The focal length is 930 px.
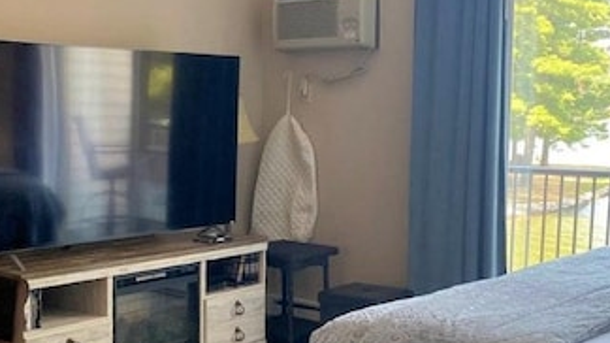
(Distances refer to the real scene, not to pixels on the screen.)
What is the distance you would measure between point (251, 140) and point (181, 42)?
64 centimetres

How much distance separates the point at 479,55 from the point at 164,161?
5.27 feet

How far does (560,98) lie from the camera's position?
4.71 metres

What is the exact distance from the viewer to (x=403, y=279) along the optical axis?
504 centimetres

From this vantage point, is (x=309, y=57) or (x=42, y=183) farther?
(x=309, y=57)

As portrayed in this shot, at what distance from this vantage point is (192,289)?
175 inches

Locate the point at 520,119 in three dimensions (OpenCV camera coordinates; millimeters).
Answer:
(1090, -259, 4821)

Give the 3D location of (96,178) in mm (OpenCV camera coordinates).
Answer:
(-929, 29, 4141)

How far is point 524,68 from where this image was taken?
4793 mm

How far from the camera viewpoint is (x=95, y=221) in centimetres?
415

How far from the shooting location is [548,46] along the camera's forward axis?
4726 millimetres

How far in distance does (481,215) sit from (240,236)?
4.25 ft

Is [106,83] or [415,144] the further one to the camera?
[415,144]

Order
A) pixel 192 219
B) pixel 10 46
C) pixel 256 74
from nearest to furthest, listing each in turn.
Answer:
pixel 10 46
pixel 192 219
pixel 256 74

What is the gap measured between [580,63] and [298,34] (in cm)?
150

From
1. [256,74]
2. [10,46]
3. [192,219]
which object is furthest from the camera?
[256,74]

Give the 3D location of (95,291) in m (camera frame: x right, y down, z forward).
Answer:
(-0.91, 0.52, 3.98)

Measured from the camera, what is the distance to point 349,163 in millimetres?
5245

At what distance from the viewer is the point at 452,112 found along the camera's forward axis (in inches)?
186

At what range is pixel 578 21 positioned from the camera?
4.65 m

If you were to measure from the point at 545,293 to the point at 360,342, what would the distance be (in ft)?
2.26

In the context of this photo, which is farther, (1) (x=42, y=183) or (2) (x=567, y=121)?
(2) (x=567, y=121)

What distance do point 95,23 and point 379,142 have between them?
5.36 feet
